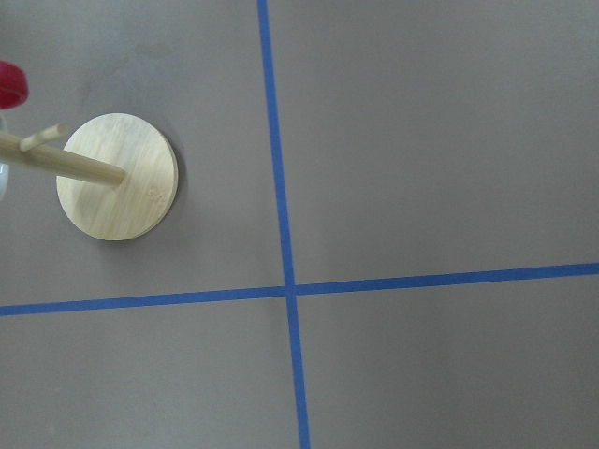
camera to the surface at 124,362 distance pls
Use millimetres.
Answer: 433 mm.
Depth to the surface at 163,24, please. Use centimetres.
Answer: 44.0 cm.
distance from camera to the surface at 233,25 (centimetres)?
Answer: 42.9 cm.
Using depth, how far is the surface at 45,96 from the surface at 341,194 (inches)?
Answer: 12.9 in.
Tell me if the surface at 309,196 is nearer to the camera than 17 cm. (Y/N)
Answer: N.
